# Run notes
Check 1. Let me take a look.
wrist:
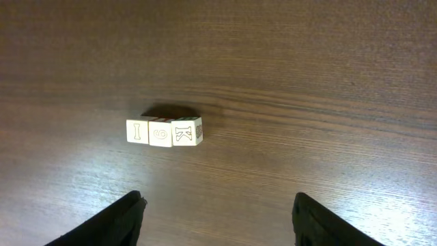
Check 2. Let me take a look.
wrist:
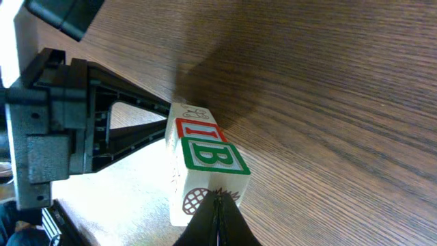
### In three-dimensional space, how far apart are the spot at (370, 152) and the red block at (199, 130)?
95 millimeters.

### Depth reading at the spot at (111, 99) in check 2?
137 millimeters.

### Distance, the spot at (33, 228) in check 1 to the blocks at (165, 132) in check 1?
344 millimeters.

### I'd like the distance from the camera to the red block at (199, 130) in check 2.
135 millimeters.

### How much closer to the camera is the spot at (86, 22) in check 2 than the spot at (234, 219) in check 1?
194 millimeters.

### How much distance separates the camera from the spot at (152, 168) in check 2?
233 millimeters.

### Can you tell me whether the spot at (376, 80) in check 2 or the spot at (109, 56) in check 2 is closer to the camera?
The spot at (376, 80) in check 2.

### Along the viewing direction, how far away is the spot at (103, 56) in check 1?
305 millimeters.

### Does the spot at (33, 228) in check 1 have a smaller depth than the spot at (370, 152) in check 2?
Nope.

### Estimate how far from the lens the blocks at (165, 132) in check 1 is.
268 millimeters.

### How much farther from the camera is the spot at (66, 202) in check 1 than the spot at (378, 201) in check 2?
250 millimeters.

